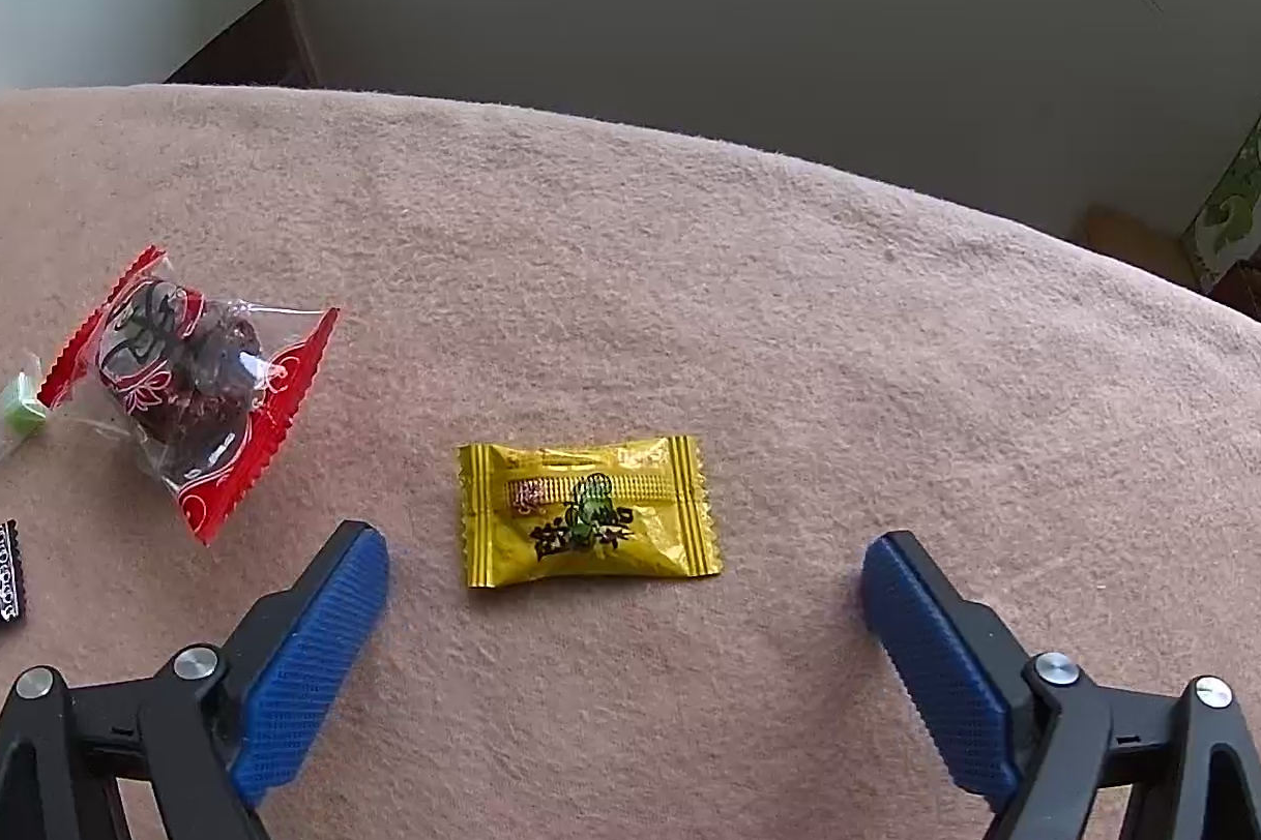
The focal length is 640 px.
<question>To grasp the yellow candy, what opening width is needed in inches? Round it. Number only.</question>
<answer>1</answer>
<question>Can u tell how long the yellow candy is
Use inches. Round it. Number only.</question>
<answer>2</answer>
